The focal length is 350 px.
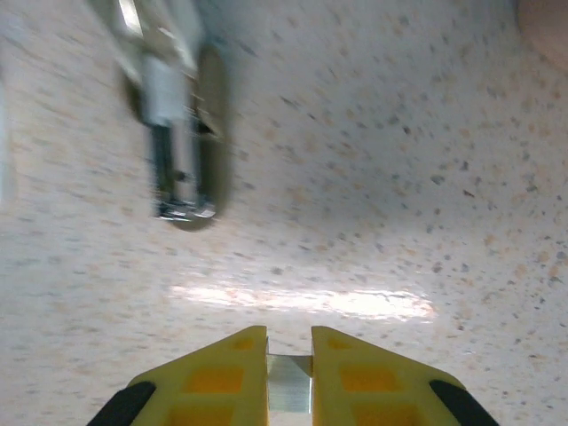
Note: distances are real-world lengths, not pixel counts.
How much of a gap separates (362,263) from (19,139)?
0.500ft

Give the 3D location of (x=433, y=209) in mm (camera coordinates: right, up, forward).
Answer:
(54, 3, 127)

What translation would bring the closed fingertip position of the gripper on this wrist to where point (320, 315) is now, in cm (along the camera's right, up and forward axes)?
(1.4, -0.7, 5.3)

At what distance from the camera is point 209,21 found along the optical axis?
0.12m

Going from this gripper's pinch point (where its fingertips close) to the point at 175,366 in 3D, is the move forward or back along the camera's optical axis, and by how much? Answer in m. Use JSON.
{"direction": "back", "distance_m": 0.024}

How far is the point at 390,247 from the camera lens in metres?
0.13

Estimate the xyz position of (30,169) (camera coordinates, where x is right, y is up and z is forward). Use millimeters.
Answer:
(-110, 21, 149)

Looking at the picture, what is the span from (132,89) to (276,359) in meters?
0.09

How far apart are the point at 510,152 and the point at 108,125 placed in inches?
5.91

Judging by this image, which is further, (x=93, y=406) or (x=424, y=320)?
(x=93, y=406)

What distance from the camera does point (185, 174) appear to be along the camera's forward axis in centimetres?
12.0

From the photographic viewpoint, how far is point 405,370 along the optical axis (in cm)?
6.6

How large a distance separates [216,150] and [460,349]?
124 millimetres

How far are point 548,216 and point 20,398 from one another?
0.865ft

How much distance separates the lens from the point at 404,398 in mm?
57

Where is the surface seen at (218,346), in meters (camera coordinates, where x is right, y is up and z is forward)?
(-0.015, -0.029, 0.078)

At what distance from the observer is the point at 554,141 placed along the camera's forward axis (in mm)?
116

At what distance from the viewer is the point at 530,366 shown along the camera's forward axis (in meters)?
0.14

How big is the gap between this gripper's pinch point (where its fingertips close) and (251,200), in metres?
0.06

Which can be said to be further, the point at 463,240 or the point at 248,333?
the point at 463,240

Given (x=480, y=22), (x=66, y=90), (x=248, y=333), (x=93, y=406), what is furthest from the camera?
(x=93, y=406)

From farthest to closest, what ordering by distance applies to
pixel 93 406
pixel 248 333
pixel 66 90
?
pixel 93 406, pixel 66 90, pixel 248 333

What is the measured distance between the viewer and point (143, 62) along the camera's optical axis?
0.10 metres

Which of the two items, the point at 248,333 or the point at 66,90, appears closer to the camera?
the point at 248,333

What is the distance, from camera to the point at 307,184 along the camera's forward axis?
132 millimetres

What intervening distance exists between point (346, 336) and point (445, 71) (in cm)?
9.2

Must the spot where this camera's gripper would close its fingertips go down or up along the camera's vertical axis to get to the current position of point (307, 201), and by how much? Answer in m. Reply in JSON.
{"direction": "up", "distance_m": 0.041}
